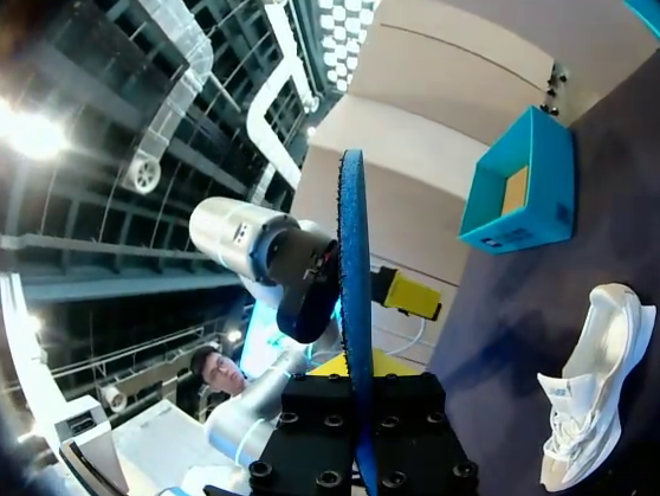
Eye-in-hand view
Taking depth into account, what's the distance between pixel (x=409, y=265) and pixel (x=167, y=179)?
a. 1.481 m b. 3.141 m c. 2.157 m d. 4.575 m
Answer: d.
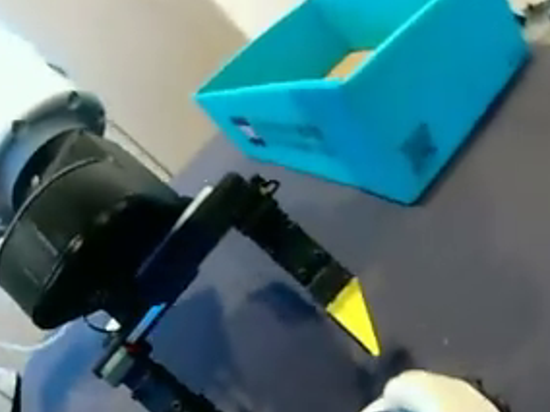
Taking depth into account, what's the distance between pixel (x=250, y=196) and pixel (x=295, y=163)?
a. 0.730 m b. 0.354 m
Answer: b.
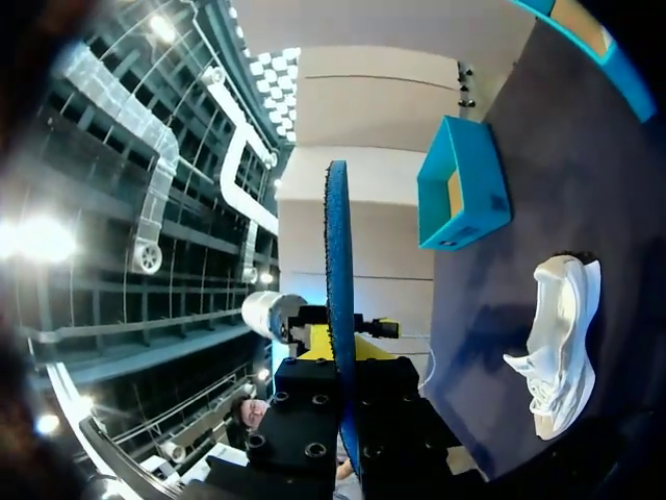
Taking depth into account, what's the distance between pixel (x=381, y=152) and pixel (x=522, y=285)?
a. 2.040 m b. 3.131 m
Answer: a.
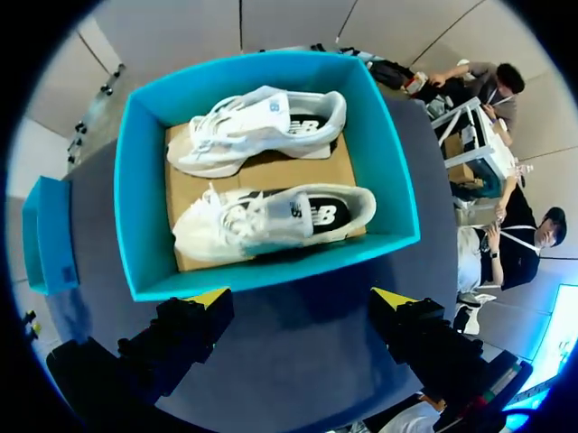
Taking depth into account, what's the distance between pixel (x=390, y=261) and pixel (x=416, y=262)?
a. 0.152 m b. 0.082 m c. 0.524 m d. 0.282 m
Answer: b.
